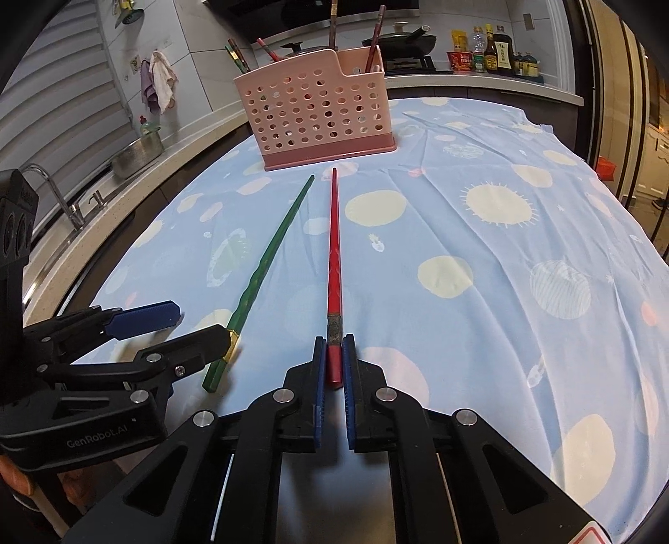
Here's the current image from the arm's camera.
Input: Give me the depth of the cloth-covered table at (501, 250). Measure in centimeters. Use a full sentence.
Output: The range from the camera to the cloth-covered table at (501, 250) is 14.6 centimeters.
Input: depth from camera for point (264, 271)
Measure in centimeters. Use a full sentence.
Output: In camera coordinates, point (264, 271) has a depth of 18.1 centimeters.
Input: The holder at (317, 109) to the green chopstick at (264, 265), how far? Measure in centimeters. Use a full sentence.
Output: Measured in 3D, the distance from the holder at (317, 109) to the green chopstick at (264, 265) is 21.2 centimeters.
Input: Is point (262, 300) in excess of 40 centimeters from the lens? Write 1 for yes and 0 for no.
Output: 0
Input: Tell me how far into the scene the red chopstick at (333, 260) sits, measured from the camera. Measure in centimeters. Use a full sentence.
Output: In this image, the depth of the red chopstick at (333, 260) is roughly 16.9 centimeters.
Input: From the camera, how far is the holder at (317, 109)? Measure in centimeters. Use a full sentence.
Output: The z-distance from the camera to the holder at (317, 109) is 26.2 centimeters.
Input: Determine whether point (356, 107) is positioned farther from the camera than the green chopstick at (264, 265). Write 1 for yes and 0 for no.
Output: 1
